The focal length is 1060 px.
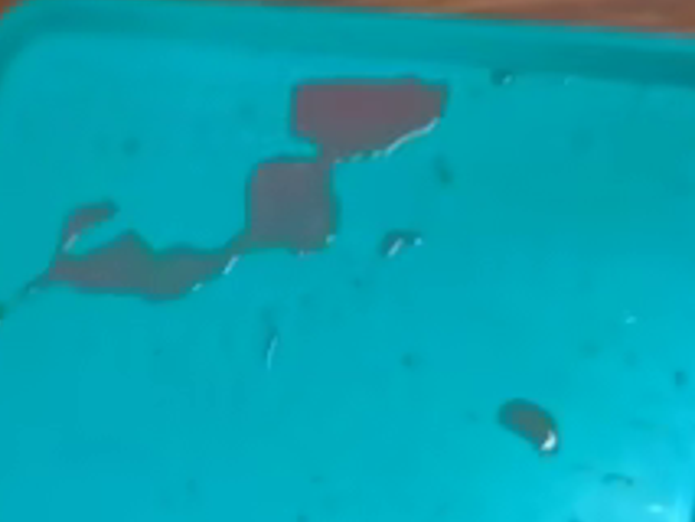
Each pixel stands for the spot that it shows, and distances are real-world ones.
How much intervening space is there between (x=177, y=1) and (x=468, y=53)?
5.97 inches

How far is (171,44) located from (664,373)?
0.290 meters

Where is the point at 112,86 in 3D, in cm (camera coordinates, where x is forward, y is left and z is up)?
(53.8, 12.0, 8.9)

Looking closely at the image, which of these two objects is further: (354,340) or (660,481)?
(354,340)

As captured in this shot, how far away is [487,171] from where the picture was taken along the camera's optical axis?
0.453 metres

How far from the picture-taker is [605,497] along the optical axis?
0.387 metres

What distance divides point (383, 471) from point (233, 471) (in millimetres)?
65

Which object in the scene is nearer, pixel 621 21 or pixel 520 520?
pixel 520 520

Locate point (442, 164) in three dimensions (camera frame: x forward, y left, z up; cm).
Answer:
(46.1, -3.9, 4.0)

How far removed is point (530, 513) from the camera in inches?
15.44

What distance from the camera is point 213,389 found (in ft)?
1.486

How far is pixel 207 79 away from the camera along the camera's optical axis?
0.520 m

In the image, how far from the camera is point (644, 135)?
438mm

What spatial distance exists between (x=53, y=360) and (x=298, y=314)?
123 mm

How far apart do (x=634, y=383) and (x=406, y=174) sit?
0.434 ft

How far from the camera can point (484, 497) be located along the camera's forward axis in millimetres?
400

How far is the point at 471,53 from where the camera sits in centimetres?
47.4

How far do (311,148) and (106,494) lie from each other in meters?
0.180

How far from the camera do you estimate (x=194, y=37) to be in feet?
1.746

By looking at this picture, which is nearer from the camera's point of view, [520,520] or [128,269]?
[520,520]

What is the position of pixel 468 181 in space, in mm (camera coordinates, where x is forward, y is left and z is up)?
(453, -49, 33)
